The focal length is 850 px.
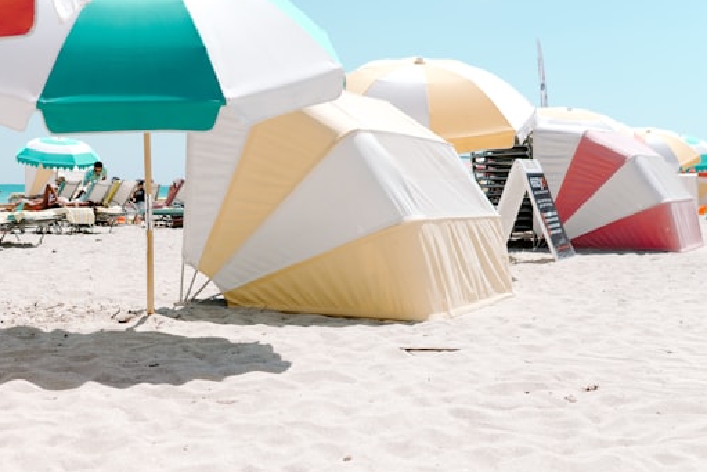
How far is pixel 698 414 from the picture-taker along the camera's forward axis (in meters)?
4.11

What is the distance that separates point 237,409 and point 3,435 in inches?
43.2

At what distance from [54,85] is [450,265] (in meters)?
3.63

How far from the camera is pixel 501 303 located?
25.6 ft

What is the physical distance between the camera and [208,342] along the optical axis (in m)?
5.52

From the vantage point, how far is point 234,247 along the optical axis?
6967mm

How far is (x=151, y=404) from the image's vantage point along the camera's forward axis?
409cm

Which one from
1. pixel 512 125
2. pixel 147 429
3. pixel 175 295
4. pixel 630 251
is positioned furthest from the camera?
pixel 630 251

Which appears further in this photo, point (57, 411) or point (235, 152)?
point (235, 152)

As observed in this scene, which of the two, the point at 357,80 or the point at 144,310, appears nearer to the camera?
the point at 144,310

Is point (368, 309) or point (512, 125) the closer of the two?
point (368, 309)

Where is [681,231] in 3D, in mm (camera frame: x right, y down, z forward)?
(4761, -77, 13202)

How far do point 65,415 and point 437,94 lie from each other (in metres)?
8.09

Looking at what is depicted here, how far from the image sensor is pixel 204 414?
3.97m

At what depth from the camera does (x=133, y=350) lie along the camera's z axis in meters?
5.24

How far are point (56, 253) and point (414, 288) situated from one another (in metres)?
7.33

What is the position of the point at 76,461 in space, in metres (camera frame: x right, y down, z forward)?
(-1.10, 0.90, 3.28)

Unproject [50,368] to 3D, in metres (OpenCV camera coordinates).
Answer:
(-1.72, 0.76, 4.67)

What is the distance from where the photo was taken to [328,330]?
6087mm

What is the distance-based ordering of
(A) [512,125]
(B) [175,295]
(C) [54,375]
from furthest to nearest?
(A) [512,125] → (B) [175,295] → (C) [54,375]

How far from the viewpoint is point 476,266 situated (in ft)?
25.3

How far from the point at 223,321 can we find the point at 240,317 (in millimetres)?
216

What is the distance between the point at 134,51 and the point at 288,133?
218 centimetres
